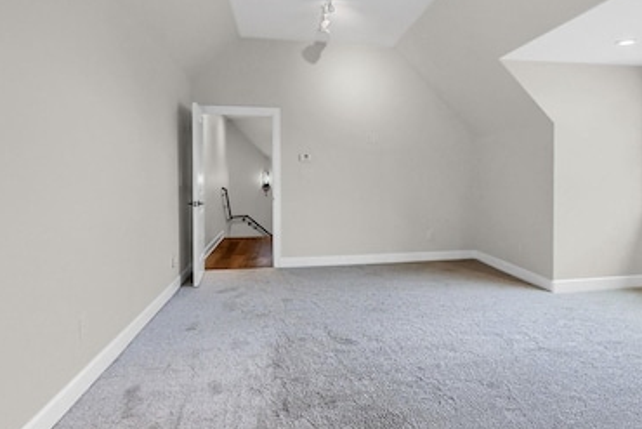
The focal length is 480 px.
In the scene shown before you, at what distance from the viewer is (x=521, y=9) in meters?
3.51

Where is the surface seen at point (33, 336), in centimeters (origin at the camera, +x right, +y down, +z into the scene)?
(-127, 54, 244)

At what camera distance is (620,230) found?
462 centimetres

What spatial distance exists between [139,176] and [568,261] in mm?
4074

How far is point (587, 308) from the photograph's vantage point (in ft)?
13.4

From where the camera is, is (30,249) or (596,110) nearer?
(30,249)

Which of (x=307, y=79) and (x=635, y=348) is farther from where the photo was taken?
(x=307, y=79)

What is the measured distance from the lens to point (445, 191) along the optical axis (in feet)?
21.1

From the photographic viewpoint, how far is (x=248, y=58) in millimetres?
5982

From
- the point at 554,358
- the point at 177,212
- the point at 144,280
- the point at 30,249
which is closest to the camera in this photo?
the point at 30,249

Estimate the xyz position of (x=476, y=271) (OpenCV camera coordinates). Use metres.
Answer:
(1.94, 0.70, 5.71)

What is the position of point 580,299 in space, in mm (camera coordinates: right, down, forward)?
(2531, 828, 4352)

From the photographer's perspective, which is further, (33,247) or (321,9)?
(321,9)

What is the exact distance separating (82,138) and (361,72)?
13.1ft

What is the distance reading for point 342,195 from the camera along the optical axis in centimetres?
630

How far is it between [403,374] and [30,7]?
2.72 meters

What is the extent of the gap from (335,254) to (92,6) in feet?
13.5

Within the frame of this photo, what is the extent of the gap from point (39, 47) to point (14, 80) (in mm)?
285

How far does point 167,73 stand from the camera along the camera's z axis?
476 centimetres

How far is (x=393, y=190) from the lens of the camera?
6.36m

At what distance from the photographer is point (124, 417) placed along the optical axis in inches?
105

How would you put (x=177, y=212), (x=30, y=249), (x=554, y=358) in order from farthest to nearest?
(x=177, y=212), (x=554, y=358), (x=30, y=249)

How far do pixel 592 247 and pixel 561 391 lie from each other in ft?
8.48
